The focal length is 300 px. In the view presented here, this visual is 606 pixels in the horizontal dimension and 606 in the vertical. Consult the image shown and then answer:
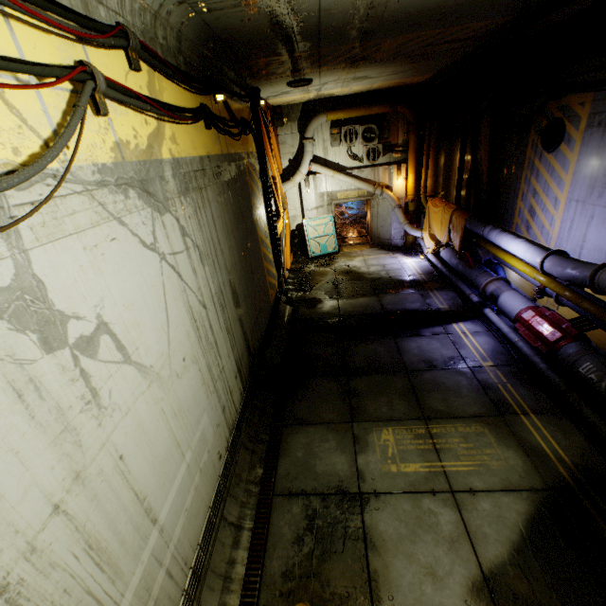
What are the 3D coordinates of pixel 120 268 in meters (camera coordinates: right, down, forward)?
(-1.74, -0.33, 2.90)

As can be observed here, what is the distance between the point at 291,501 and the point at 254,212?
6832 mm

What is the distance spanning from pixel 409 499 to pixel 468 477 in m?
1.11

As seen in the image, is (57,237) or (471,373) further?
(471,373)

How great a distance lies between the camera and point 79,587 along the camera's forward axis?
2.19 metres

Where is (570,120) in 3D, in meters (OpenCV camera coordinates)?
(6.60, -4.50, 7.48)

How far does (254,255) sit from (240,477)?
201 inches

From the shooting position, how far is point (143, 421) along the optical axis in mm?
3041

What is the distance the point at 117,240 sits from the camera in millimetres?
2895

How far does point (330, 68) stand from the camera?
27.8 ft

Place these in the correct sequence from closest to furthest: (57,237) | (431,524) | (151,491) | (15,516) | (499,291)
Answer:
(15,516) < (57,237) < (151,491) < (431,524) < (499,291)

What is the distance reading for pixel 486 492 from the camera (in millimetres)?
4891

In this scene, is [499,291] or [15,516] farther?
[499,291]

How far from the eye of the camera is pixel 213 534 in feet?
14.3

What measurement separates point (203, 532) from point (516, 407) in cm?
623

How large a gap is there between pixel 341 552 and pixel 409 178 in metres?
14.8

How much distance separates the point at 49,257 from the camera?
2.18 m

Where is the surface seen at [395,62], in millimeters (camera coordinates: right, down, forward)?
(2661, -6947, 8734)

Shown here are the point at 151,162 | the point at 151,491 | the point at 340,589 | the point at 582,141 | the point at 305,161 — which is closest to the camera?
the point at 151,491

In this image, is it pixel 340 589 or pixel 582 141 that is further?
pixel 582 141

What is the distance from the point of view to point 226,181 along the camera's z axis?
628 cm

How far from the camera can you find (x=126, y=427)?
110 inches

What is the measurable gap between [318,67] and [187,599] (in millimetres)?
10997
